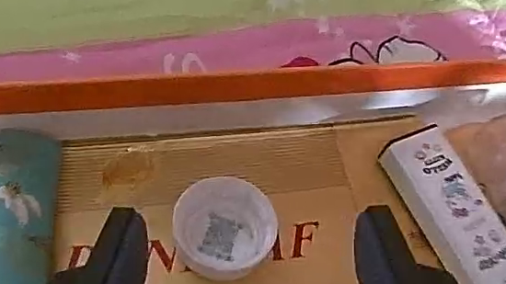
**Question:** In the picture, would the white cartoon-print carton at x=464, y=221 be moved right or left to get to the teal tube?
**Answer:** left

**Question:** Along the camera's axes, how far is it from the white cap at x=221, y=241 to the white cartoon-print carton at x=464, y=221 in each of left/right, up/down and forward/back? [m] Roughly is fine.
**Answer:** 0.08m right, 0.00m up, 0.01m forward

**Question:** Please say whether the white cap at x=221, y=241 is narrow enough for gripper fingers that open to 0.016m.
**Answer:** no

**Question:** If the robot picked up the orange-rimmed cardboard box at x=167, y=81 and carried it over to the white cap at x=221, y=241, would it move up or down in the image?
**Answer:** down

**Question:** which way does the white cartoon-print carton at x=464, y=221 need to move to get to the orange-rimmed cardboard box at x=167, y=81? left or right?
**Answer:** left

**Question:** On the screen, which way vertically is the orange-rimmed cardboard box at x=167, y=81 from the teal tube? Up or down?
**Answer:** up

